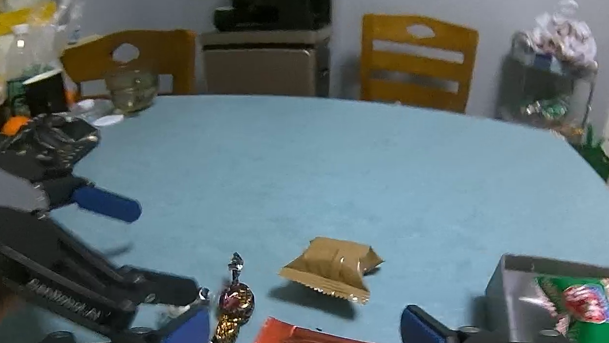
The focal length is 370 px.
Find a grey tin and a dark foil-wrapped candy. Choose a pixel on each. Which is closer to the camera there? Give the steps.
Grey tin: pixel (515, 294), depth ≈ 21.5 cm
Dark foil-wrapped candy: pixel (234, 309), depth ≈ 23.9 cm
Compare the depths: 21.5 < 23.9
Answer: grey tin
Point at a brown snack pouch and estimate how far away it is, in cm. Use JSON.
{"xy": [332, 270], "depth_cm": 25.3}
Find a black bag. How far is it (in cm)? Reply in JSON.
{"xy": [55, 140], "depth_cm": 44.7}
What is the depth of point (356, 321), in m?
0.249
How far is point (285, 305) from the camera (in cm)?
26.1
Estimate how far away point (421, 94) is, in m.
1.278
